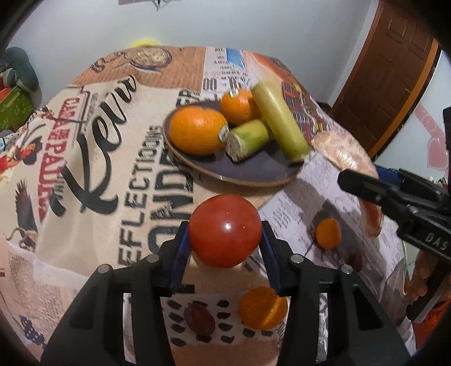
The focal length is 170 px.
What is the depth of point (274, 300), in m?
0.099
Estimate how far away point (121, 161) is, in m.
0.174
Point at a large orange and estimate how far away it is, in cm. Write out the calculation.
Pixel: (198, 130)
Edge pixels: (169, 125), (228, 136)
Size in the image = sqrt((228 - 169)^2 + (136 - 125)^2) = 60 px
True size ≈ 6.0 cm
Distance = focal length * true size / size in the image = 170 * 6.0 / 60 = 17.0 cm
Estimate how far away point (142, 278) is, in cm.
5.9
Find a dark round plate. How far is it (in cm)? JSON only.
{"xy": [267, 168], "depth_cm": 20.6}
